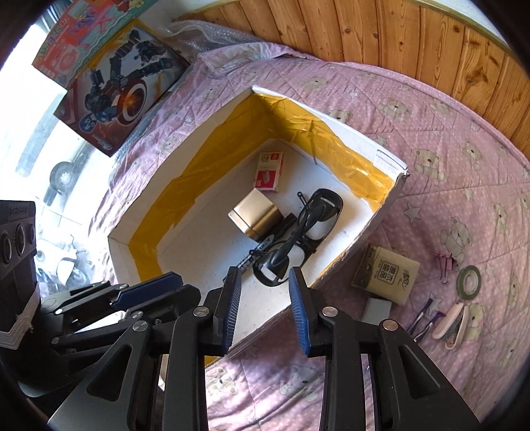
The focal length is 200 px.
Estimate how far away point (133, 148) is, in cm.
49.2
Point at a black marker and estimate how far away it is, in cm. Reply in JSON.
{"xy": [262, 249], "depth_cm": 27.1}
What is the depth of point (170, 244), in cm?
34.1
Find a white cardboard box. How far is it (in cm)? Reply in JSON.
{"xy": [384, 156], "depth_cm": 15.0}
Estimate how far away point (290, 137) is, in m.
0.289
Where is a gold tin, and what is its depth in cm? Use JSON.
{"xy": [257, 212], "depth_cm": 25.3}
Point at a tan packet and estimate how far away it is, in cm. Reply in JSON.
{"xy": [386, 274], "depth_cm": 19.8}
